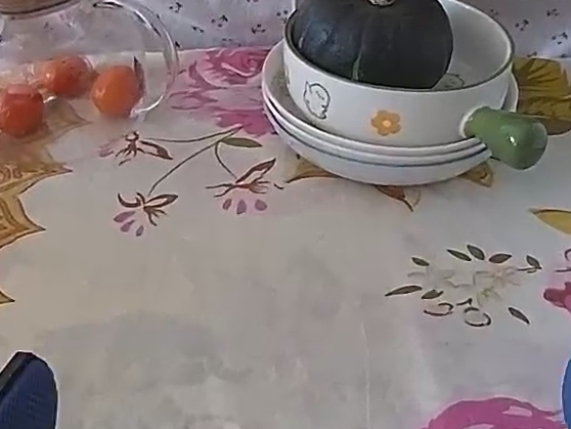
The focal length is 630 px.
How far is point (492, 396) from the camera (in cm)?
27.8
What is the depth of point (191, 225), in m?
0.378
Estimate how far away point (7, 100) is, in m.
0.442
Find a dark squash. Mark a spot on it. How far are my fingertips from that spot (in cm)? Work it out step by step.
Where the fingertips would meet: at (308, 348), depth ≈ 13.1 cm
Dark squash: at (364, 26), depth ≈ 36.4 cm
Forward = object depth - fingertip depth = 36.4 - 13.1 = 23.3 cm
Right of the fingertips ≈ 3.3 cm
Down from the fingertips ≈ -12.8 cm
Distance = sqrt(forward^2 + right^2 + down^2) = sqrt(23.3^2 + 3.3^2 + (-12.8)^2) = 26.8 cm
